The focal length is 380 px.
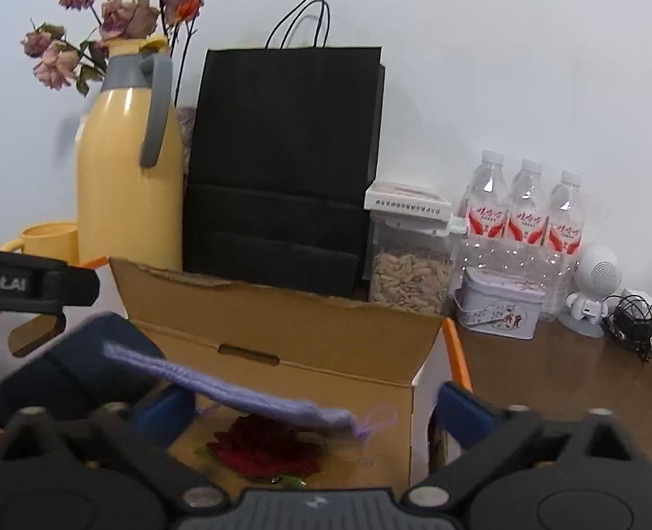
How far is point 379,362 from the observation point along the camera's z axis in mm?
312

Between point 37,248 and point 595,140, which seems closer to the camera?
point 37,248

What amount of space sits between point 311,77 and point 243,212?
0.20 metres

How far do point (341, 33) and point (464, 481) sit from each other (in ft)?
1.99

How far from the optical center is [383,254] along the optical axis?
46.5 cm

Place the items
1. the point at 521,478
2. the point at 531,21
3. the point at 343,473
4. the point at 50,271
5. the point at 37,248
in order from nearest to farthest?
the point at 521,478 < the point at 50,271 < the point at 343,473 < the point at 37,248 < the point at 531,21

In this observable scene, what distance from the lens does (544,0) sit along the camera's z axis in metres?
0.42

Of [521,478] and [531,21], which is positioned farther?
[531,21]

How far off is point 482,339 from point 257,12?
1.961 ft

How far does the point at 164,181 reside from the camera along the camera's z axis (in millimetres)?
403

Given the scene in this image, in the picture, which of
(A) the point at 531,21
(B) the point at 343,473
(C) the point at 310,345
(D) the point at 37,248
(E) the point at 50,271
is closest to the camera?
(E) the point at 50,271

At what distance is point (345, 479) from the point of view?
0.690ft

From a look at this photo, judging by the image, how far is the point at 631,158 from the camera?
456mm

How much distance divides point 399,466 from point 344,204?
31.9 centimetres

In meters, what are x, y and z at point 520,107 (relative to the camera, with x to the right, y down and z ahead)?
(0.288, -0.239, 0.487)

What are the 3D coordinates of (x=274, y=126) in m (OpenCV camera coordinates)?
(-0.065, -0.179, 0.471)

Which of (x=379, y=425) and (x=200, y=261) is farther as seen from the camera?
(x=200, y=261)

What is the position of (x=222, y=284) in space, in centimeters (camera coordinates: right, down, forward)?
(-8.9, 1.7, 32.3)

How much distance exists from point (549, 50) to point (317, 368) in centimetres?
56.4

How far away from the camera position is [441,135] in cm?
52.8

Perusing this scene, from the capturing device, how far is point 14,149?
28.08 inches

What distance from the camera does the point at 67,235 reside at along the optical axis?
40.7 centimetres

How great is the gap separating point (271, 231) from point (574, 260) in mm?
434
